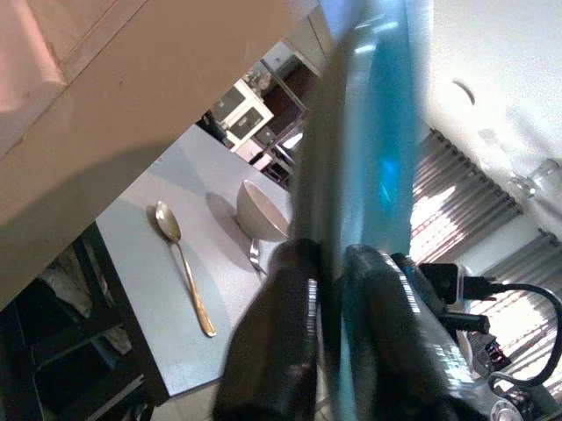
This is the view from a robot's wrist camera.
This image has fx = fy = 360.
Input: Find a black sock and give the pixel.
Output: There isn't a black sock in this view.
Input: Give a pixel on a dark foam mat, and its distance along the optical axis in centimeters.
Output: I can't tell, because I don't see any dark foam mat.
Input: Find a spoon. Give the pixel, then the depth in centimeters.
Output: 185,267, 46.1 centimetres
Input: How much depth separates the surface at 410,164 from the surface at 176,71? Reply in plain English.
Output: It's 6.9 centimetres farther away.
